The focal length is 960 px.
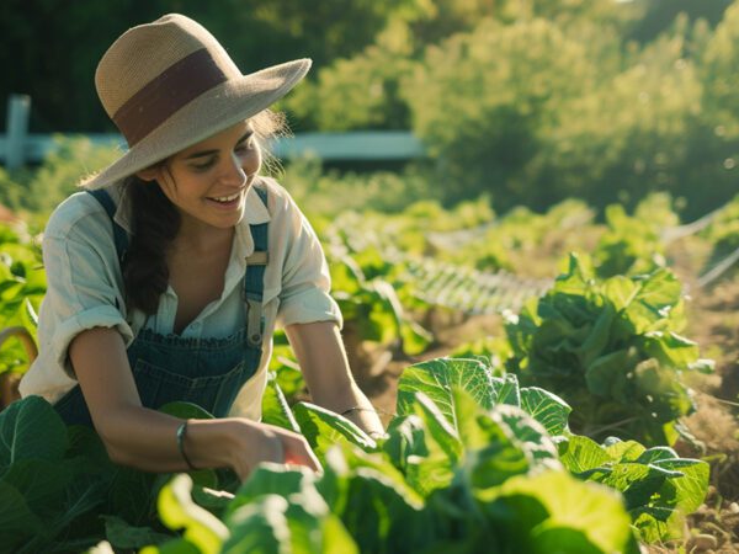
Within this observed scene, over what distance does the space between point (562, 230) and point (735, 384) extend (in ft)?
21.8

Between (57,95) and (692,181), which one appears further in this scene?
(57,95)

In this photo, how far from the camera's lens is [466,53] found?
62.7 feet

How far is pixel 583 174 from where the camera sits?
48.6 feet

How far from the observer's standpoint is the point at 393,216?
12348 millimetres

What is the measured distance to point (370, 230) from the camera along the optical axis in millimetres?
8571

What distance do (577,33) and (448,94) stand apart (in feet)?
9.25

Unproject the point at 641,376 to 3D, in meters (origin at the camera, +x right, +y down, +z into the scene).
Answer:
(0.95, 0.35, 3.35)

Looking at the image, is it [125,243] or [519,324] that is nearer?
[125,243]

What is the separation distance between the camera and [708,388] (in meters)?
4.24

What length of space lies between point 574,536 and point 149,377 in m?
1.50

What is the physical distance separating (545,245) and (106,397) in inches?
334

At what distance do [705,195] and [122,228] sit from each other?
462 inches

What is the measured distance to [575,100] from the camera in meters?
15.1

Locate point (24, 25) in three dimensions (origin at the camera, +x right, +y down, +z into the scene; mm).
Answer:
(-8841, -6447, 24749)

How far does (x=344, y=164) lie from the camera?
2165 cm

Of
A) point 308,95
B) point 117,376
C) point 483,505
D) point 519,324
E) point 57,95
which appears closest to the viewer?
point 483,505

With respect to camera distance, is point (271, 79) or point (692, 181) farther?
point (692, 181)

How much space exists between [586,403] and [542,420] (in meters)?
1.61

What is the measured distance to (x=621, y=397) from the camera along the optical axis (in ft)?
10.9

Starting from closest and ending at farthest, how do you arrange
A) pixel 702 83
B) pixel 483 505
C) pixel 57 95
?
1. pixel 483 505
2. pixel 702 83
3. pixel 57 95

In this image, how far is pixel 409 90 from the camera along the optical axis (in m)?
17.3

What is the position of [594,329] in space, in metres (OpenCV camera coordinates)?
(0.79, 0.18, 3.37)
